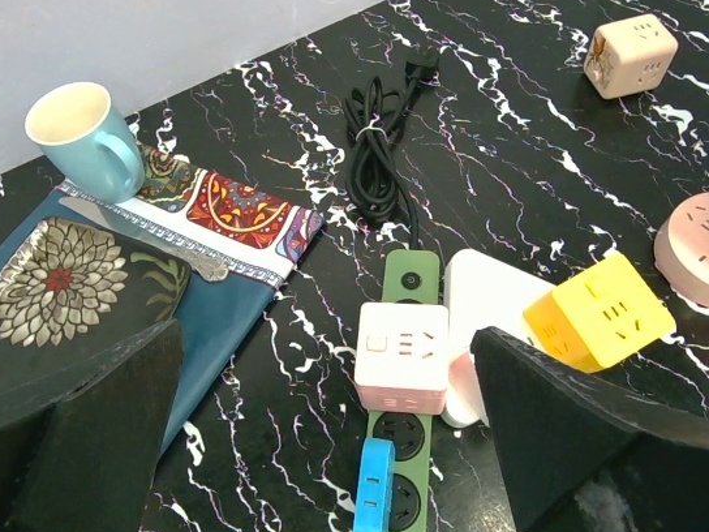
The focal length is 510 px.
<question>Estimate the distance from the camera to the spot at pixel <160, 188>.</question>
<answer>0.54 m</answer>
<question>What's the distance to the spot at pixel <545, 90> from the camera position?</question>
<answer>0.56 m</answer>
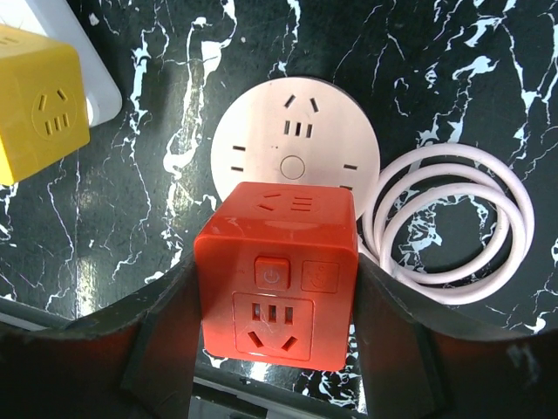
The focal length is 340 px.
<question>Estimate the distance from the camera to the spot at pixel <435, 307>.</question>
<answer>0.09 m</answer>
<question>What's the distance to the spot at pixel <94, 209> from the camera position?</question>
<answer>0.27 m</answer>
